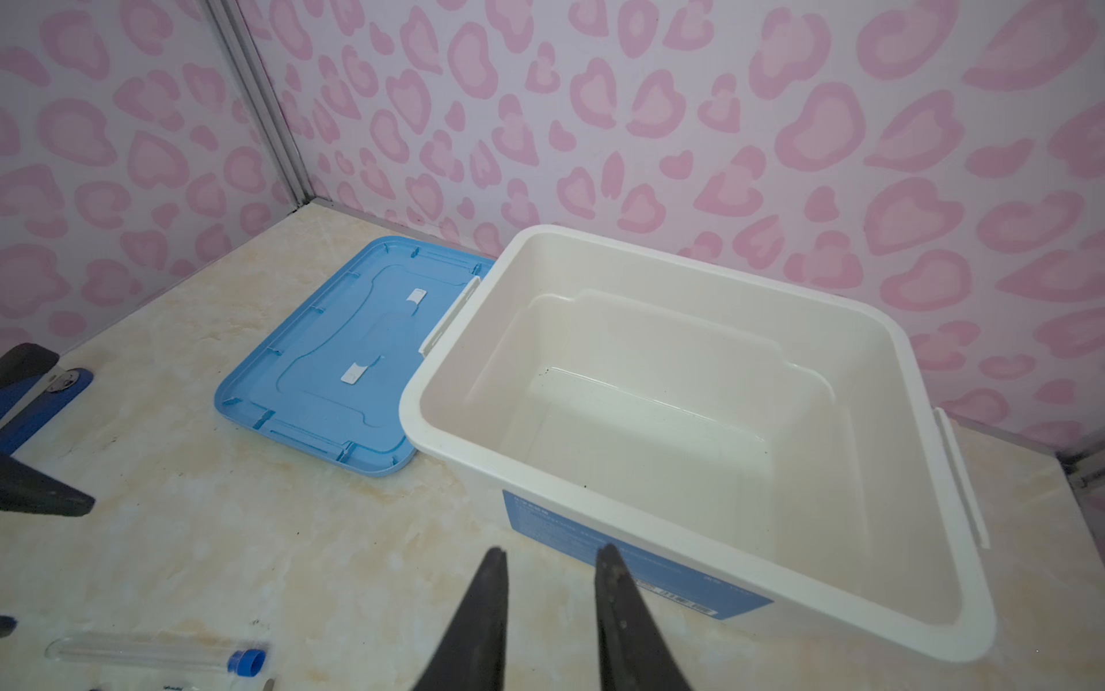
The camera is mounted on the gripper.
Prompt: If someone denied that the blue lid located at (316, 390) is nearer the camera than the blue cap located at (247, 660), would they be right or wrong?
Response: right

Prompt: To hide the blue cap located at (247, 660), which half of the photo should you cover, the left or right?
Response: left

Prompt: If a portrait-mode effect kept the foreground crisp and blurred the background, which of the blue lid or the blue cap located at (247, 660) would end up blurrier?
Response: the blue lid

